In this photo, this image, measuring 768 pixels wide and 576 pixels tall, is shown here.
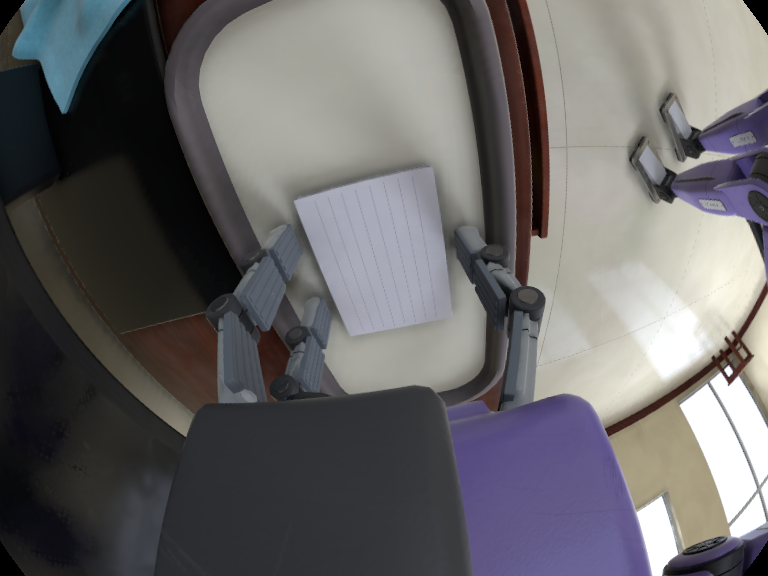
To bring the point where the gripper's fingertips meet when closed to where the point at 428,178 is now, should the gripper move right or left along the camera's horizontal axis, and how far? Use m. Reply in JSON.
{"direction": "right", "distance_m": 0.023}

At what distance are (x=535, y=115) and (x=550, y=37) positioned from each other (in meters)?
0.329

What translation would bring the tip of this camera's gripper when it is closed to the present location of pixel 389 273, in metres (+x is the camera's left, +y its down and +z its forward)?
(-0.004, 0.000, 0.014)

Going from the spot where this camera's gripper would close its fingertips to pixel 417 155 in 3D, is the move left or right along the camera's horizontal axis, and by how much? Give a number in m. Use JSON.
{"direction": "right", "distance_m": 0.018}

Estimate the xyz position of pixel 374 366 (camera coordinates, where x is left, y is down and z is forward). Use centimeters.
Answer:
(0.8, 6.7, 23.2)

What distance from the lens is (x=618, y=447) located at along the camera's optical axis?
1.501 m

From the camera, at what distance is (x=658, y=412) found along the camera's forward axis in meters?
1.518

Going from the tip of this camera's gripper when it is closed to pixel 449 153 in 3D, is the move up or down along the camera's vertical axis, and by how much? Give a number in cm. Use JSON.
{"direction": "up", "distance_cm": 6.2}

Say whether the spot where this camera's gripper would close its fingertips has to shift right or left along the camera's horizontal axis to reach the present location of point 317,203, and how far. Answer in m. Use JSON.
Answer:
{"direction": "left", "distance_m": 0.035}

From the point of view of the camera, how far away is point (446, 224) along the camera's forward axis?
156 mm

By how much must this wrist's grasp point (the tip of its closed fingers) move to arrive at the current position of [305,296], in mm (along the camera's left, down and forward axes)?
(53, 14, 30)

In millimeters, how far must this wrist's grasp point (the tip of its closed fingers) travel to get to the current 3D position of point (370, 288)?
23

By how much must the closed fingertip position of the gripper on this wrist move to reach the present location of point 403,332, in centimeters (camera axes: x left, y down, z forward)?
(-1.5, 4.2, 5.4)

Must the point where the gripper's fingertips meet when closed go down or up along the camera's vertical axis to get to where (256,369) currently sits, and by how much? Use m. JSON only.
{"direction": "down", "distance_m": 0.037}

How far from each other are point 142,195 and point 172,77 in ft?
0.274

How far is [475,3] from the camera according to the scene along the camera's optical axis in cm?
7.2

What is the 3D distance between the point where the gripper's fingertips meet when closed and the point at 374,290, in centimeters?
2.4

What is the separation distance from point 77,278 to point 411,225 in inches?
14.13

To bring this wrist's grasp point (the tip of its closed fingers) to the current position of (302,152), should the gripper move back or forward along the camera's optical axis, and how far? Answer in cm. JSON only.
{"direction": "back", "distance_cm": 2.6}

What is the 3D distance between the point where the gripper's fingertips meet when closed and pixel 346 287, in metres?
0.031
